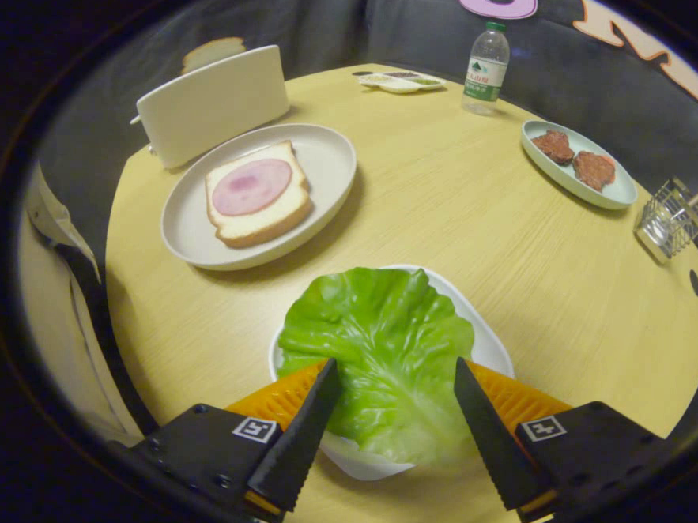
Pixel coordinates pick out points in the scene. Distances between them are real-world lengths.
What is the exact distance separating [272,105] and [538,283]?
0.44m

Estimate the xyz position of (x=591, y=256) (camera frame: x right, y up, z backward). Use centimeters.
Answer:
(25.2, 0.8, -18.4)

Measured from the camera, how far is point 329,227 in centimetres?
23.0

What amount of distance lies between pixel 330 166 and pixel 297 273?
0.14m

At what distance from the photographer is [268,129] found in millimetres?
279

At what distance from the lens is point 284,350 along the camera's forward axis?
15.8cm

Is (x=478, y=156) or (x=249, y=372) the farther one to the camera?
(x=478, y=156)

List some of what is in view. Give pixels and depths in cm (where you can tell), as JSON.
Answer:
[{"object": "pale round plate", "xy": [331, 160], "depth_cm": 26.0}, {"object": "round pink ham slice", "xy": [252, 186], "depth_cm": 23.0}, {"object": "white toaster", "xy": [213, 107]}, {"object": "large green lettuce leaf", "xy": [382, 342]}, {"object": "white dish", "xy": [491, 344]}, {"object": "water bottle", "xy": [485, 70]}]

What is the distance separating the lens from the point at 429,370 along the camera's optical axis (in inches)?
5.17

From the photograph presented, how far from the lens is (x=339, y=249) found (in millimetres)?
218

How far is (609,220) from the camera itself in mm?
203

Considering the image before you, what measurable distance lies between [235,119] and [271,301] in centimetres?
31.5

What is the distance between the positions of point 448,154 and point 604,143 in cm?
44.2

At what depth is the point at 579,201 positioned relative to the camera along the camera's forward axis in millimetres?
223

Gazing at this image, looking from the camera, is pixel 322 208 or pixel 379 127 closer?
pixel 322 208

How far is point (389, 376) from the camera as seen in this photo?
13.2 centimetres

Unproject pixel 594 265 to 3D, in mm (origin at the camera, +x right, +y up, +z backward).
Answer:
(249, -4, -178)

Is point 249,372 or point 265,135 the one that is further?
point 265,135
